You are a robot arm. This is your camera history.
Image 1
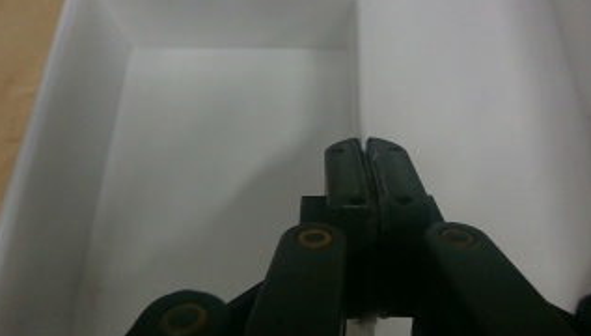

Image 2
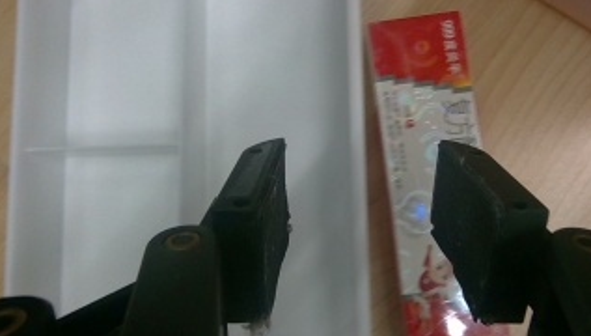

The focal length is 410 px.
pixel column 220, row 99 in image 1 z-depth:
17.2 cm
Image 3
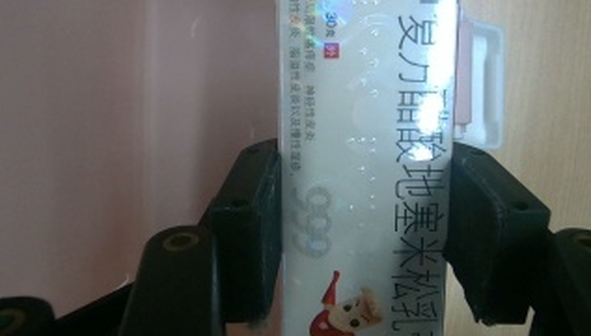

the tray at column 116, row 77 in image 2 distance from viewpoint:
21.5 cm
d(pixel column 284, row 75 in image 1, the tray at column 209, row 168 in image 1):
5.0 cm
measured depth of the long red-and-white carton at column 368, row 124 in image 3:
9.2 cm
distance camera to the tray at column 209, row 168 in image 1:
16.8 cm
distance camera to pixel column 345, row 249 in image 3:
9.5 cm
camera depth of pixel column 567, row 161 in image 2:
17.3 cm
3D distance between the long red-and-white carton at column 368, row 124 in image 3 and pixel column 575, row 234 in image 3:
4.6 cm
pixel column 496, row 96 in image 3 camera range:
15.2 cm
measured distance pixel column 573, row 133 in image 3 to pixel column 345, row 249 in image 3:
22.5 cm
